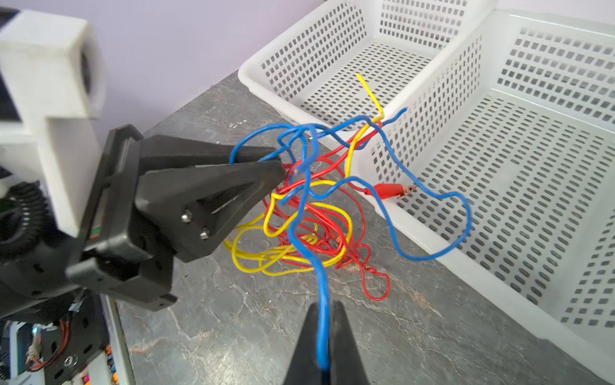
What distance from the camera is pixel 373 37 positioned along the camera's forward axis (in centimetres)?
52.0

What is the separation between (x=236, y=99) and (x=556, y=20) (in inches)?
21.03

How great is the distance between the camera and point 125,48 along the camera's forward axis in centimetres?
50.4

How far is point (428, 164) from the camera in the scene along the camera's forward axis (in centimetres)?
35.3

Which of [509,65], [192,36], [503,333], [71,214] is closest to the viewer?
[71,214]

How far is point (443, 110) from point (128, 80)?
604 mm

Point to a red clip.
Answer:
[387, 191]

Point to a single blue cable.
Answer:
(321, 287)

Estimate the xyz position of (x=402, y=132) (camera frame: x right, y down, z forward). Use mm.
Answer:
(119, -70, 305)

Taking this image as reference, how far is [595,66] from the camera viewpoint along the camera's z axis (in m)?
0.29

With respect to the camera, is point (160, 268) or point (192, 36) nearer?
point (160, 268)

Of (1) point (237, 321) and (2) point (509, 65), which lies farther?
(2) point (509, 65)

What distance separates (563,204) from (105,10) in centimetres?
75.2

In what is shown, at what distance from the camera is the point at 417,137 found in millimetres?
331

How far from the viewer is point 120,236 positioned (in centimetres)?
12.8

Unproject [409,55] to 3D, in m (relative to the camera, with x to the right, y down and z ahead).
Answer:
(0.200, -0.251, 0.470)

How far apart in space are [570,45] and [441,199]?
248 millimetres

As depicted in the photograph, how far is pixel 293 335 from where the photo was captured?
0.08 meters

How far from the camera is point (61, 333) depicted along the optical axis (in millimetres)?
368
